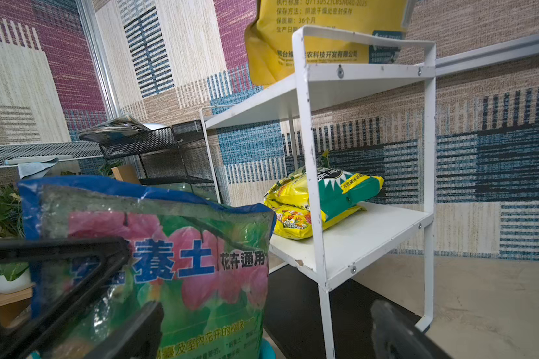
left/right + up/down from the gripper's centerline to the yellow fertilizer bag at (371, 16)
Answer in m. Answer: Right by 0.096 m; up by 0.134 m.
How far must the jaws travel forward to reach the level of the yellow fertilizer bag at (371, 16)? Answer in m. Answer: 0.190 m.
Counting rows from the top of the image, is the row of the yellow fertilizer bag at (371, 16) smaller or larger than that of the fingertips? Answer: Smaller.
